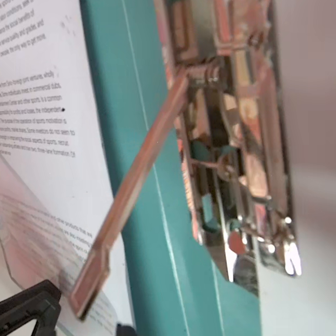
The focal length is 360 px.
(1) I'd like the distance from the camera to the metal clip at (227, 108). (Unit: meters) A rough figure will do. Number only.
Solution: 0.10
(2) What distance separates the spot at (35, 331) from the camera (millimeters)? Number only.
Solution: 230
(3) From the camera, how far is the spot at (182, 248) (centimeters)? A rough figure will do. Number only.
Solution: 14
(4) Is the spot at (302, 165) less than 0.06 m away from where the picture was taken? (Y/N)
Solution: N
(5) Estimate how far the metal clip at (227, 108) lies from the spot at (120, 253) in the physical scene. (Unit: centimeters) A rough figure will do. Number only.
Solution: 10
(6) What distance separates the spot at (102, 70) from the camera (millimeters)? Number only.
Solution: 136
